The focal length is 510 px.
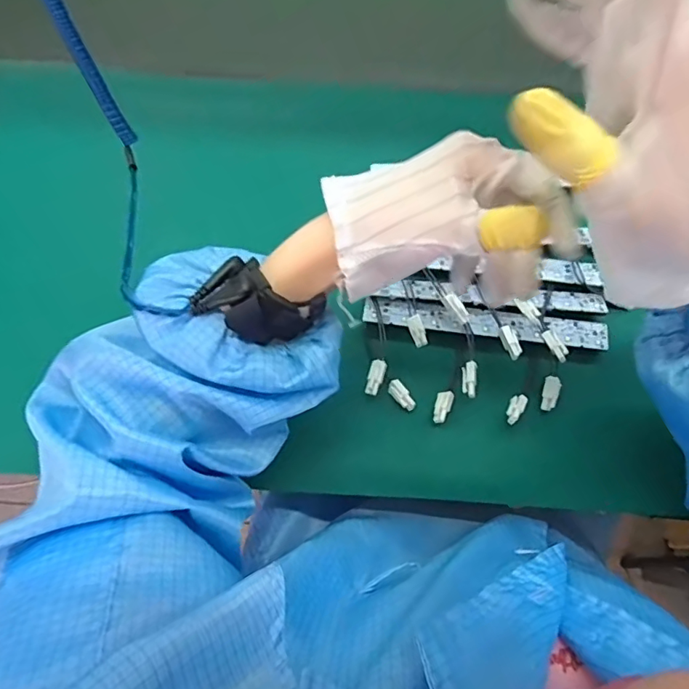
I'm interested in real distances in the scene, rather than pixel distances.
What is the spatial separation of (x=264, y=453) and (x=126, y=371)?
0.094 metres

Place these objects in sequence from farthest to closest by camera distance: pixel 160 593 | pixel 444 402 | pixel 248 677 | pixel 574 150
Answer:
pixel 444 402, pixel 160 593, pixel 248 677, pixel 574 150

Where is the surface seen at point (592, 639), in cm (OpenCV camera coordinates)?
(12.6, 15.0, 23.7)

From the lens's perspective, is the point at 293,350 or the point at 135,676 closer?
the point at 135,676

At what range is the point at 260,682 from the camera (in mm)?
214

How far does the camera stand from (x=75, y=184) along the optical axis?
0.564 metres

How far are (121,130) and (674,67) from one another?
324mm

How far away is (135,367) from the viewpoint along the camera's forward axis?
0.942 feet

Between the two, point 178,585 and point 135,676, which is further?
point 178,585

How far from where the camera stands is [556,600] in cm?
24.1

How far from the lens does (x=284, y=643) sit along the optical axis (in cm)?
23.6

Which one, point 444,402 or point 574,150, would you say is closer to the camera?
point 574,150

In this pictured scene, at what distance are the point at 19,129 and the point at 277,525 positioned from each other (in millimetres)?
444

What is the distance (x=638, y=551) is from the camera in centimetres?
98.7

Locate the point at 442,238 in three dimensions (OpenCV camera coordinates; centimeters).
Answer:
(5.0, -5.0, 25.1)

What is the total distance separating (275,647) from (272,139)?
45.6 centimetres

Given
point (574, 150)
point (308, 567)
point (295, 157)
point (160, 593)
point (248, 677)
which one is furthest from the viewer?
point (295, 157)

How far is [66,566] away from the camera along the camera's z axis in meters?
0.245

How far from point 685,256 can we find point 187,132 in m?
0.449

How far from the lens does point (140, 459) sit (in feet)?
0.907

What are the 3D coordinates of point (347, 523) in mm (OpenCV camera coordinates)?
(4, 135, 371)

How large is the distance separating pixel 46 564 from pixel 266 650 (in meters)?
0.114

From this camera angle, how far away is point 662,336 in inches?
10.35
